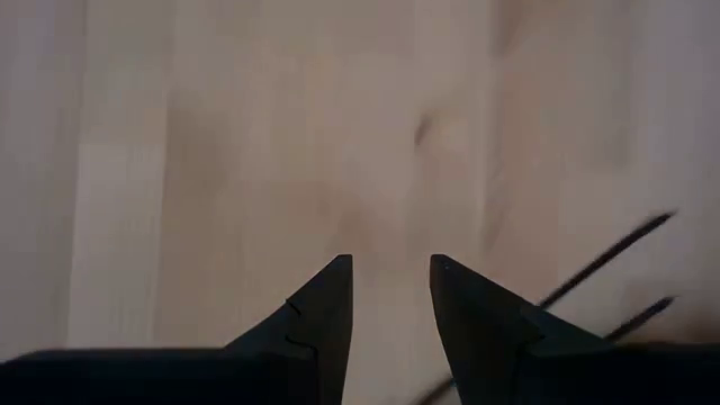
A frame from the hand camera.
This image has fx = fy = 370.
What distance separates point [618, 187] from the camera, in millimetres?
Looking through the camera, point [618, 187] is about 206 millimetres away.
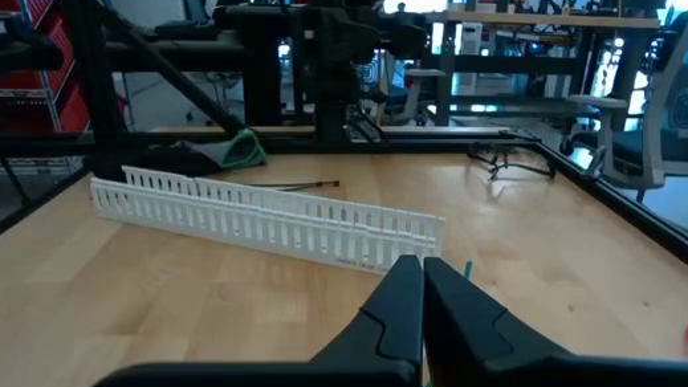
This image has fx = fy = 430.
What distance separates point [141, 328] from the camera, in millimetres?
Looking through the camera, point [141, 328] is about 341 millimetres away.
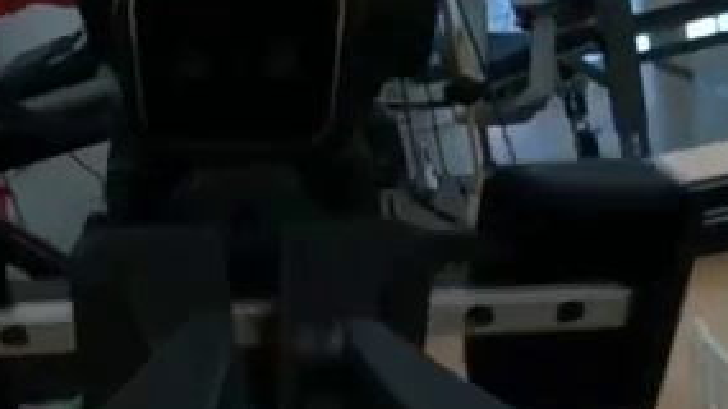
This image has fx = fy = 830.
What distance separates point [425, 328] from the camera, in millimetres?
Looking through the camera, point [425, 328] is about 168 millimetres away.
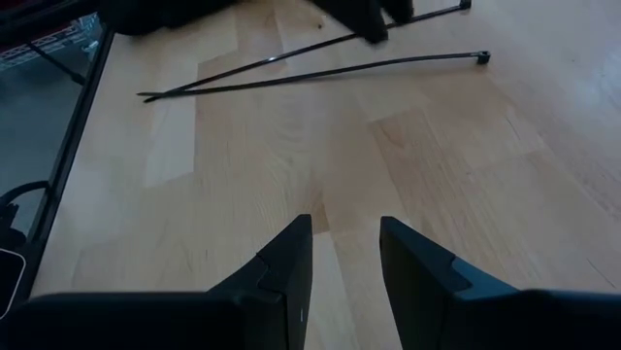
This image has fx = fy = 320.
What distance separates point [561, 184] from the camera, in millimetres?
Looking through the camera, point [561, 184] is about 166 millimetres away.
